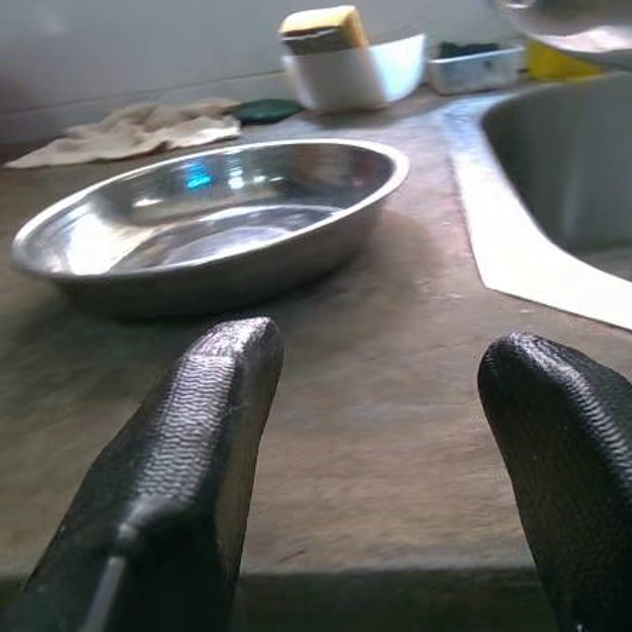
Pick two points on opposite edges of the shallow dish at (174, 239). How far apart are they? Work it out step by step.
Physical size ≈ 13.6 cm
Edges: (27, 272), (396, 190)
Size in pixels = √((396 - 27)² + (272 - 190)²) = 378 px
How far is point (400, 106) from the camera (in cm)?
53.0
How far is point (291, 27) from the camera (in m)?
0.499
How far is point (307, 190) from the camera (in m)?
0.299
